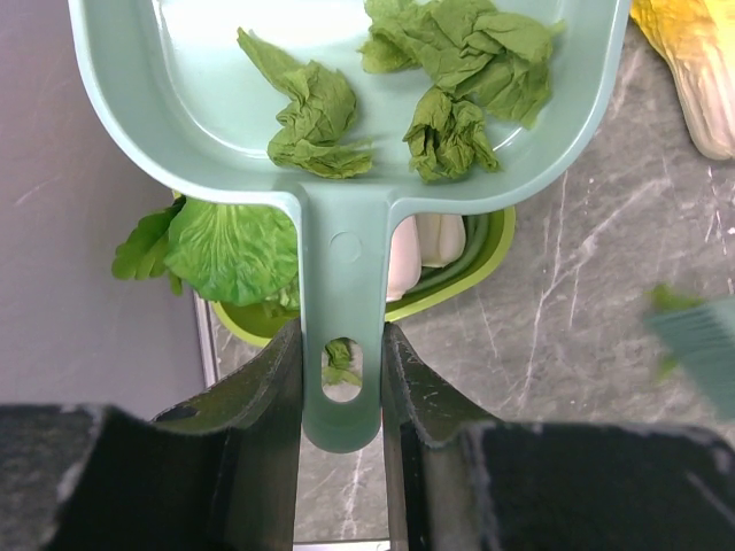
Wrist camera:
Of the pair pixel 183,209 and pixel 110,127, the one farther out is pixel 183,209.
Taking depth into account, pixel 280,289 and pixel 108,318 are 179 mm apart.
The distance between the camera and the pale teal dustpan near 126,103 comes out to 123 mm.
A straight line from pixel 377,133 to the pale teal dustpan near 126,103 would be 72 mm long.
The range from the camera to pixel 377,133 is 142 mm.
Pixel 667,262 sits 410 mm from the camera.
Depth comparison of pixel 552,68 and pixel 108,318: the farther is pixel 108,318.
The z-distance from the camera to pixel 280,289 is 337 mm.
